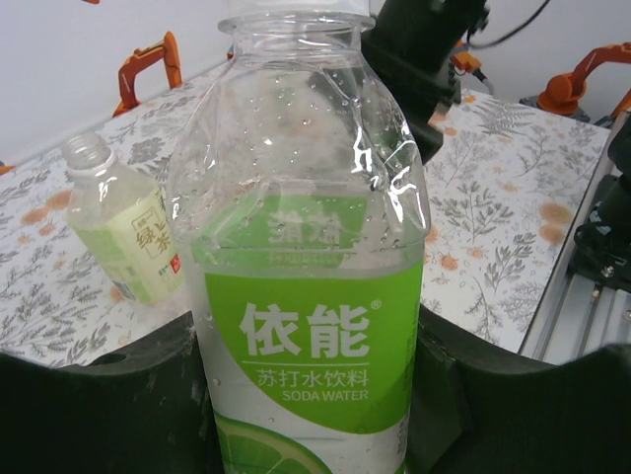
Point 299,66 lies at roughly 3 inches from the camera.
Point 121,113 lies at roughly 29 inches from the camera.
Point 426,359 lies at roughly 3 inches from the camera.
Point 295,303 lies at roughly 3 inches from the camera.
